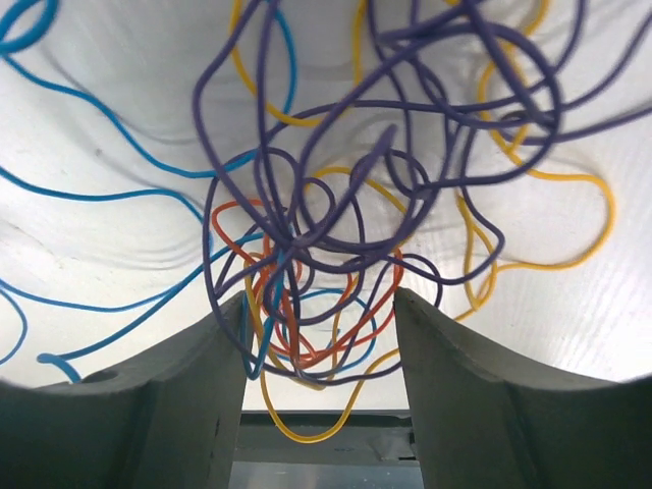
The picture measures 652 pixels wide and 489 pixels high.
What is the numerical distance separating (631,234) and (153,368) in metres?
0.162

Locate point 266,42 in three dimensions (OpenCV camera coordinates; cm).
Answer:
(-1.5, -5.2, 10.1)

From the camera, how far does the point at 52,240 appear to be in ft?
0.576

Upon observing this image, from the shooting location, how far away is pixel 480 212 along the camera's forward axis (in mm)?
141

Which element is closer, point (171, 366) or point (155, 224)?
point (171, 366)

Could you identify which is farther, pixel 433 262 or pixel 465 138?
pixel 433 262

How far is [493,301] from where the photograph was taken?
0.596 ft

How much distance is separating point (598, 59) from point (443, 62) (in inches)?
1.51

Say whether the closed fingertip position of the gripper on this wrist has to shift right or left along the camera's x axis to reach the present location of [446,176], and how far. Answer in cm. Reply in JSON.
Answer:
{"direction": "right", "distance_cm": 4.0}

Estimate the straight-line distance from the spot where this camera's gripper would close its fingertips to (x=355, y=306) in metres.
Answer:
0.049

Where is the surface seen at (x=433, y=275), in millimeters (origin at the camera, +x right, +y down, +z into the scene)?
(46, 12, 168)

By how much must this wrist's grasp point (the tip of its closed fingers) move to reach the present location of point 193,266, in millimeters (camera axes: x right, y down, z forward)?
(-59, -9, 32)

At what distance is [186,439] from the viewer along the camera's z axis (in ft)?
0.253

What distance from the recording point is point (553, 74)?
91 mm

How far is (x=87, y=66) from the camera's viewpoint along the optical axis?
0.370 feet

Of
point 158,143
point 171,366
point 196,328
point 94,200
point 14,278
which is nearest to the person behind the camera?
point 171,366

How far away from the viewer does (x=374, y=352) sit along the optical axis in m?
0.231

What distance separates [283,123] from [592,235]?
11.8 centimetres

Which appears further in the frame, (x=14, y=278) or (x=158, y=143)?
(x=14, y=278)

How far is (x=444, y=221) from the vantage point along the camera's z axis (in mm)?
146

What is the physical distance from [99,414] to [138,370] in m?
0.031

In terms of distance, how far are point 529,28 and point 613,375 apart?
221 millimetres

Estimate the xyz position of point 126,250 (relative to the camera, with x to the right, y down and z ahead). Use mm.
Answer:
(-89, 1, 175)

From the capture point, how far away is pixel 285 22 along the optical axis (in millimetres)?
100

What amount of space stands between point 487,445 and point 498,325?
0.146m

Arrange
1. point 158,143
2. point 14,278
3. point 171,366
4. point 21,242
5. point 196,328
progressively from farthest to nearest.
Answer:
point 14,278 > point 21,242 > point 158,143 > point 196,328 > point 171,366

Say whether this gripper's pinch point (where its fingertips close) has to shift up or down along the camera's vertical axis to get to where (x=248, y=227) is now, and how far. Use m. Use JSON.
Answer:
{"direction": "up", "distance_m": 0.025}
